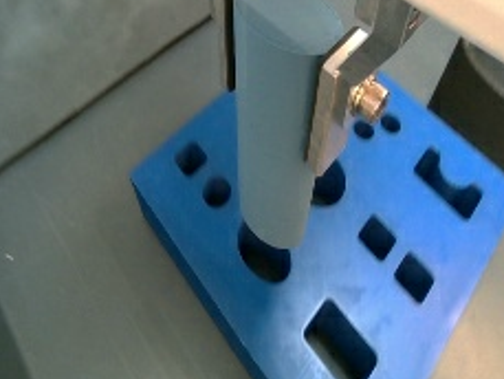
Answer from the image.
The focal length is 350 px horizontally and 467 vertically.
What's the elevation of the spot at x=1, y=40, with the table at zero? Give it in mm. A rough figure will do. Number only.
61
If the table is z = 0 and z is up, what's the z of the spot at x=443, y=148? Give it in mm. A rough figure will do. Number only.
49
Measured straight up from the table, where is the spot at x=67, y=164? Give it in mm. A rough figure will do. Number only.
0
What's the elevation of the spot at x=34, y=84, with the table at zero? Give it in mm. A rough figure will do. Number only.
32
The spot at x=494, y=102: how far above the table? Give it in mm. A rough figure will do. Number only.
44
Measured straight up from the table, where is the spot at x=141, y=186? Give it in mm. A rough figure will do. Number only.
49
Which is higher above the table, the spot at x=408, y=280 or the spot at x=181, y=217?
spot at x=181, y=217
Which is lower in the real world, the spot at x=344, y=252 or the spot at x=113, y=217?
spot at x=113, y=217
